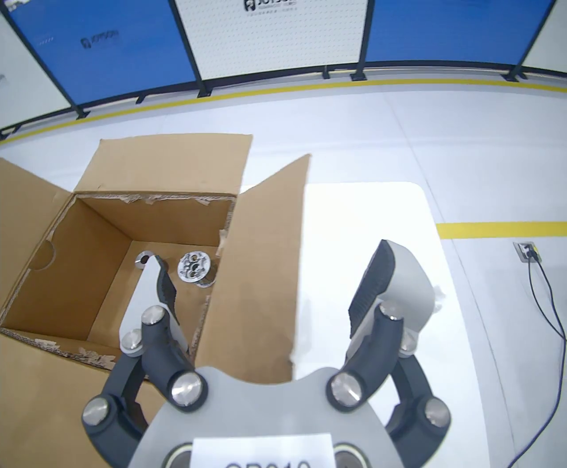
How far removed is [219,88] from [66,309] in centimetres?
243.1

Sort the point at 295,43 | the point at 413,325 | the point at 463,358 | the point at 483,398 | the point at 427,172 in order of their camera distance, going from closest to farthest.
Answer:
the point at 413,325 < the point at 463,358 < the point at 483,398 < the point at 427,172 < the point at 295,43

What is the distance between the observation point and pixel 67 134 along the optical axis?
202.1 cm

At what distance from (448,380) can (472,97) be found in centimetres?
242.7

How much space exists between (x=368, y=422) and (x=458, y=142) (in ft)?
6.441

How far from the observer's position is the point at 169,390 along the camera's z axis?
0.199ft

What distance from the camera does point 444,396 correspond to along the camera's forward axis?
28.0 centimetres

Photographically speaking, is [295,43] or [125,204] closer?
[125,204]

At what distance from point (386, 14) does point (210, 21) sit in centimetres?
144.5

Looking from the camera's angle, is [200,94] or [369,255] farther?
[200,94]

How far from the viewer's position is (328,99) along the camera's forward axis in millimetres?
1819

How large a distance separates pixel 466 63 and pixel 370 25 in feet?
3.300

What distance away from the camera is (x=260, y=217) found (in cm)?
22.8

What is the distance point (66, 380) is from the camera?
0.655ft

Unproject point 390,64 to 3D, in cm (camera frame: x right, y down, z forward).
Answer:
(107.6, -159.6, 182.9)

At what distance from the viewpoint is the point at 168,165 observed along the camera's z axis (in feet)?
1.084

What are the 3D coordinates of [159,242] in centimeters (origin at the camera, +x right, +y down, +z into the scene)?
(-25.2, 1.6, 46.0)

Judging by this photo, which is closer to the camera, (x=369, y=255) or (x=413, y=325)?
(x=413, y=325)

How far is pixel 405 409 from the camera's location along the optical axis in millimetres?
67

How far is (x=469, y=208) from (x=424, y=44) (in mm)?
1639

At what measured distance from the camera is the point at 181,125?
6.081 ft

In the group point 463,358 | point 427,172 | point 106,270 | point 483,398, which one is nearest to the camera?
point 463,358

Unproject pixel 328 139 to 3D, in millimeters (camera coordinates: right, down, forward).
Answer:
(393, -715, 1560)
